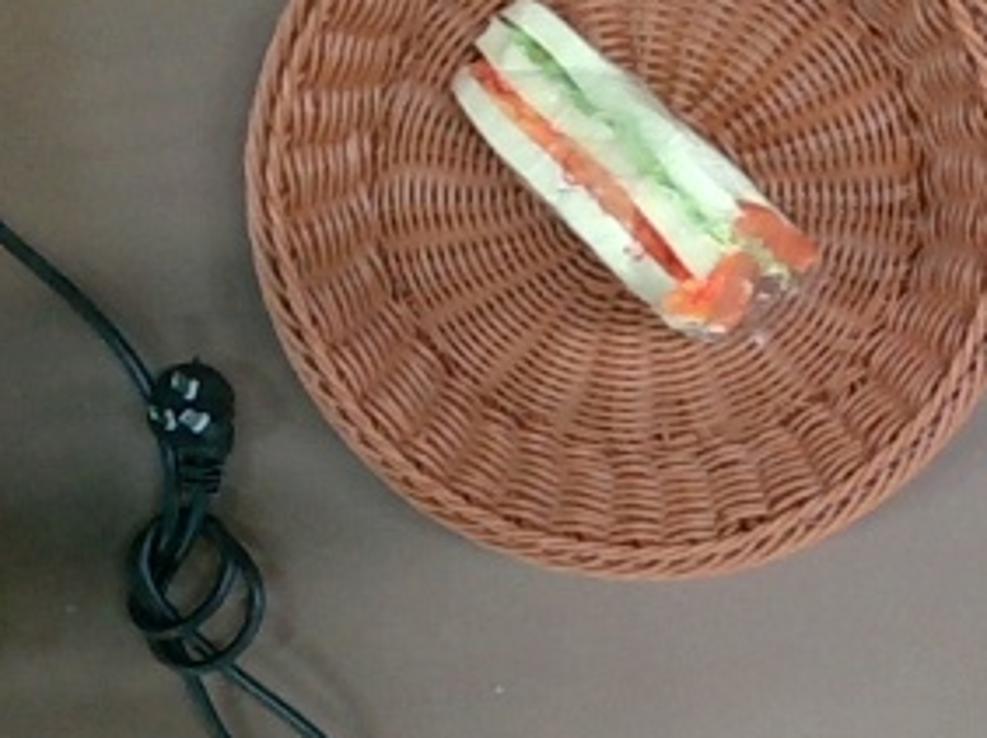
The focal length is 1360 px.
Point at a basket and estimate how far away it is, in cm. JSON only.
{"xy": [904, 337], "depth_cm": 53.7}
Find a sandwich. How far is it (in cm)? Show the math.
Location: (624, 169)
Edge pixels: (569, 224), (673, 120)
Span in pixels = sqrt((673 - 569)^2 + (224 - 120)^2) = 147 px
True span ≈ 4.9 cm
Depth = focal length * true span / span in pixels = 1360 * 4.9 / 147 = 45.3 cm
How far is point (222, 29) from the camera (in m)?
0.543
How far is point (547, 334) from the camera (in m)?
0.559
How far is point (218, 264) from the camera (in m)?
0.571
